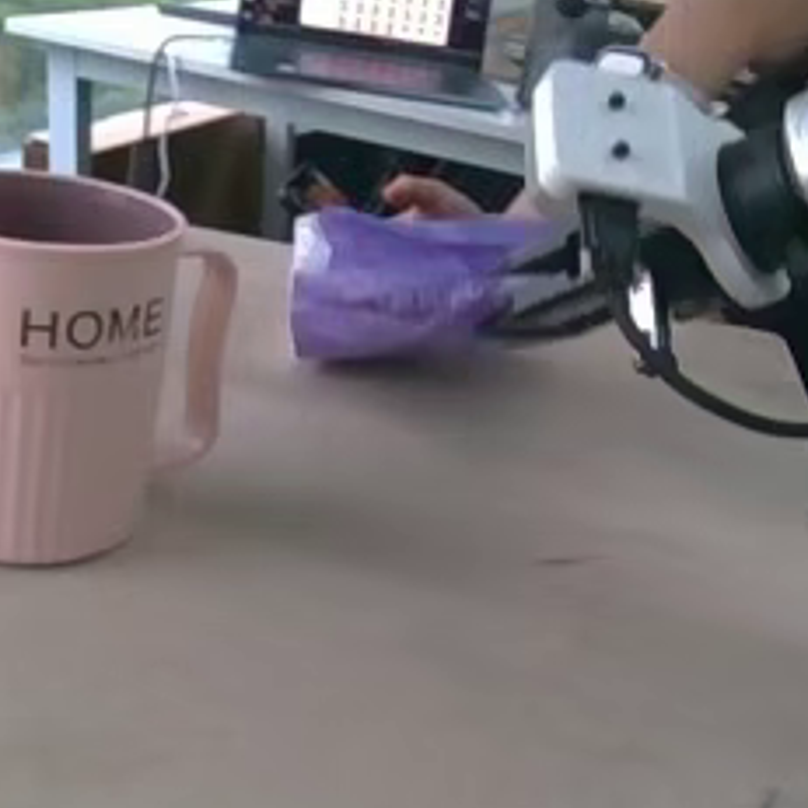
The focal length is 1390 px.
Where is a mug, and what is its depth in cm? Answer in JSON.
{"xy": [33, 281], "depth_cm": 35.1}
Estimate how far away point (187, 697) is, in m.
0.354
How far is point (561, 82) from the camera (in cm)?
44.8
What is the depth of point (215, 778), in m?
0.325
